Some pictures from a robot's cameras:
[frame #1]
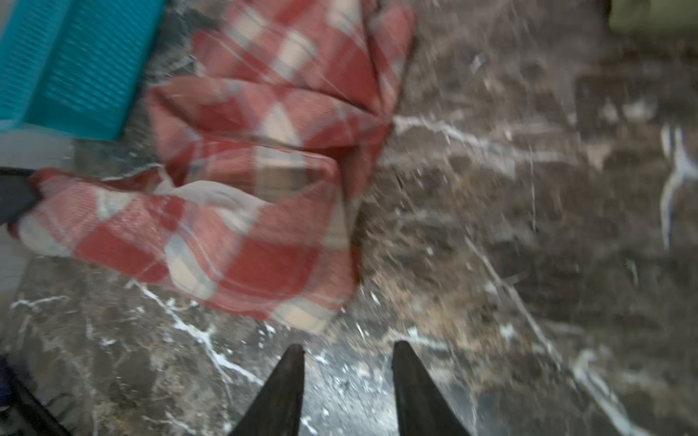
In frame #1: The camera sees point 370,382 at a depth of 188mm.
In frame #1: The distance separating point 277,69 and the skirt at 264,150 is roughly 109mm.
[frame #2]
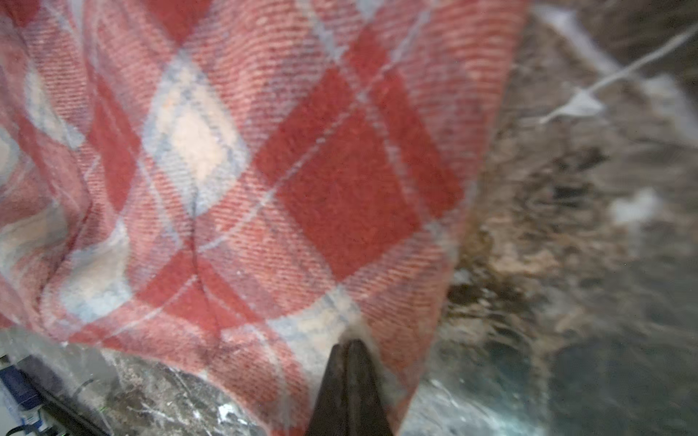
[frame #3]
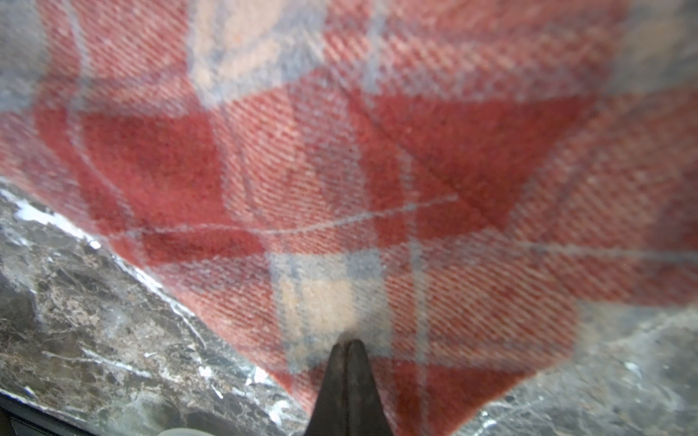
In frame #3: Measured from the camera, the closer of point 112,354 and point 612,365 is point 612,365.
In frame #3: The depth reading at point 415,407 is 87mm.
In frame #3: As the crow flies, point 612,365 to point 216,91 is 152mm.
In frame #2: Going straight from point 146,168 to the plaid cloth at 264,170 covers 59mm.
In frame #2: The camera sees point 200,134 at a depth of 86mm.
